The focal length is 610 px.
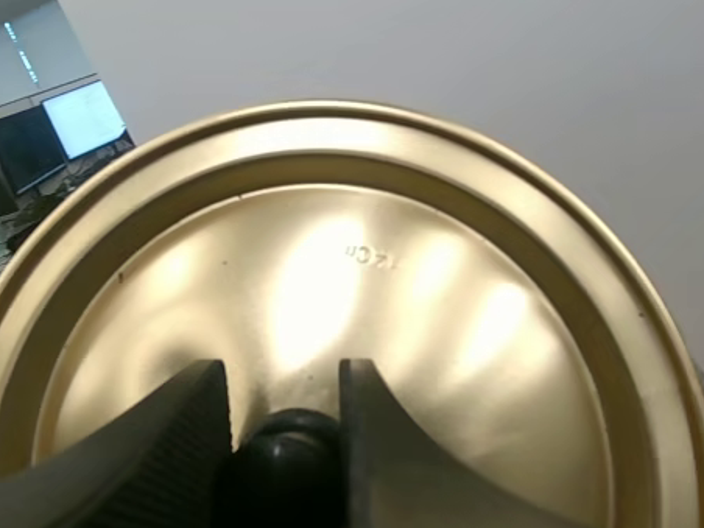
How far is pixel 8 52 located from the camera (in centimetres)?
359.7

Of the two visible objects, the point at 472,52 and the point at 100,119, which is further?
the point at 100,119

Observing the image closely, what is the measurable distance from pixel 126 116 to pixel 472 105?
0.359 metres

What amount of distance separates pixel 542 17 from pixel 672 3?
0.309 feet

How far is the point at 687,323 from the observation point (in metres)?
0.582

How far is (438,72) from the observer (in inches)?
20.45

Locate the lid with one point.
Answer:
(354, 281)

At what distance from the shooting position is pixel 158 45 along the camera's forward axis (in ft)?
1.891

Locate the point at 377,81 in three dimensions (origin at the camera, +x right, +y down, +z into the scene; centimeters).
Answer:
(2.3, -16.5, 53.9)

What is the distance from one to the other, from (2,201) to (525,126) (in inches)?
102.00

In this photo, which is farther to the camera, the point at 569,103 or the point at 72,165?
the point at 72,165

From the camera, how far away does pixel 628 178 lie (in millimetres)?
526

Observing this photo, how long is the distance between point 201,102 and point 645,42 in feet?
1.320

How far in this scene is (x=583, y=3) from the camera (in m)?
0.462

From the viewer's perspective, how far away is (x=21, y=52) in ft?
12.065

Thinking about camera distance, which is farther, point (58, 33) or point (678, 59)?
point (58, 33)

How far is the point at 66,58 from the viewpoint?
3.826 meters

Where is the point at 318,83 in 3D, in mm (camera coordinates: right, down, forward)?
(-31, -168, 553)
